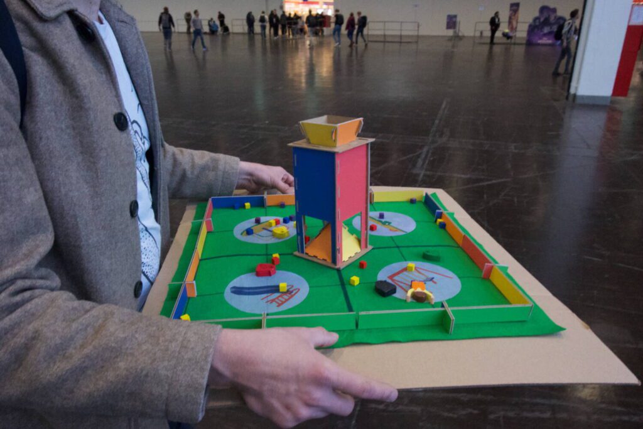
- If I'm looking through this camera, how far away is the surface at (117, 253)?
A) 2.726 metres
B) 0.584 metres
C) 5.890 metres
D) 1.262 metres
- B) 0.584 metres
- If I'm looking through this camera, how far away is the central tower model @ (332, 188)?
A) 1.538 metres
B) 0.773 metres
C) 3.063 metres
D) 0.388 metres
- B) 0.773 metres
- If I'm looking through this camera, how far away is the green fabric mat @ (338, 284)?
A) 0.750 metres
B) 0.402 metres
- A) 0.750 metres
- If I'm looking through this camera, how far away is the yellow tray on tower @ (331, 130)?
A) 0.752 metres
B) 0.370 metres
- A) 0.752 metres
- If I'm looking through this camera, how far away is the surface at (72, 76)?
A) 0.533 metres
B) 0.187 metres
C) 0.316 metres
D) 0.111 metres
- A) 0.533 metres
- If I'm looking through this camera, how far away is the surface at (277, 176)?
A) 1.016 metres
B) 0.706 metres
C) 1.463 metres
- A) 1.016 metres
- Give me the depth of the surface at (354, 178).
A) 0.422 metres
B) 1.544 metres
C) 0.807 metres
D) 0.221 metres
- C) 0.807 metres
